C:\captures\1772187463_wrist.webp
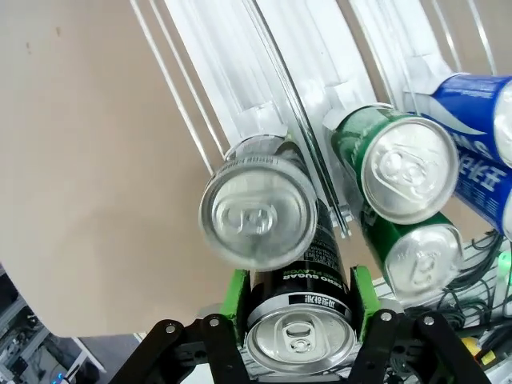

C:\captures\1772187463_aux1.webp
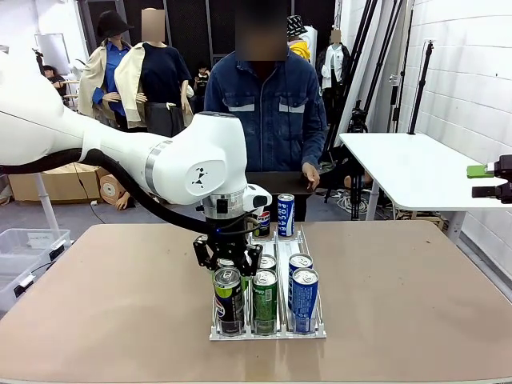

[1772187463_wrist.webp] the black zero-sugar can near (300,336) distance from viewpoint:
11 cm
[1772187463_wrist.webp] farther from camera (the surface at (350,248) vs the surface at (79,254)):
the surface at (79,254)
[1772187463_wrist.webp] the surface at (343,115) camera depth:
19 cm
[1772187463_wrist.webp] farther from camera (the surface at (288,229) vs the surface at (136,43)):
the surface at (136,43)
